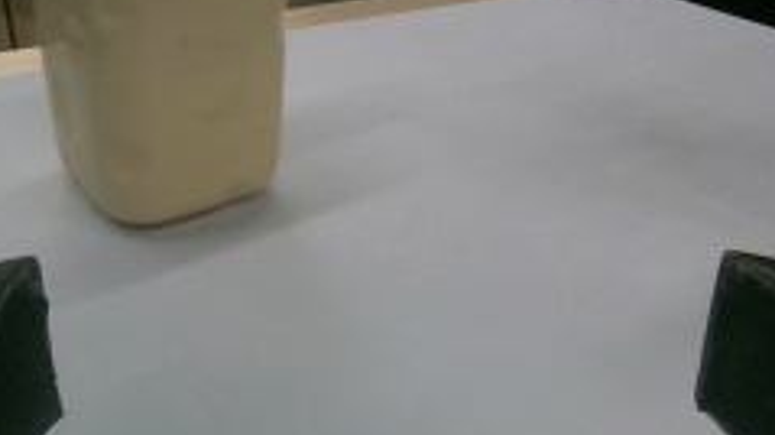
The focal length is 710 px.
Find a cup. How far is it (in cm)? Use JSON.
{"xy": [160, 21], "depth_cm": 23.9}
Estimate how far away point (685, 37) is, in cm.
54.8
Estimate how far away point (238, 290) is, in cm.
26.3
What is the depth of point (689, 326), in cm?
25.9
